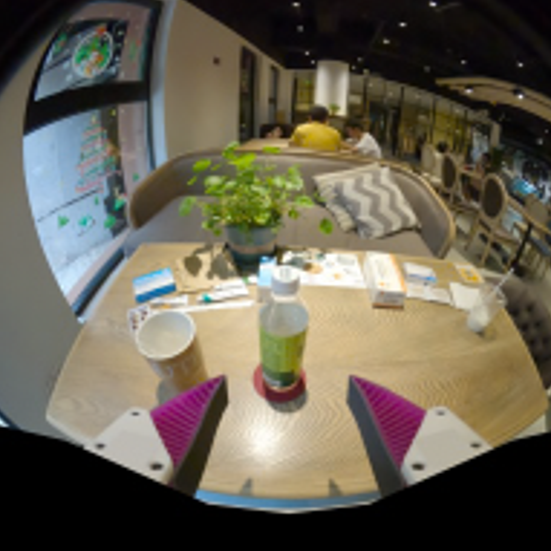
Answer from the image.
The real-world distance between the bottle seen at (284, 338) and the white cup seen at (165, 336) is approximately 7.5 inches.
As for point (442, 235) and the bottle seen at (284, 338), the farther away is point (442, 235).
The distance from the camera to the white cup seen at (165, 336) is 13.9 inches.
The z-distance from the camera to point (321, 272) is 25.2 inches.
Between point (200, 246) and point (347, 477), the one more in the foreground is point (347, 477).
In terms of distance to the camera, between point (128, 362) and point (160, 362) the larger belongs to point (128, 362).
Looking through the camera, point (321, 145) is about 80.4 inches away.
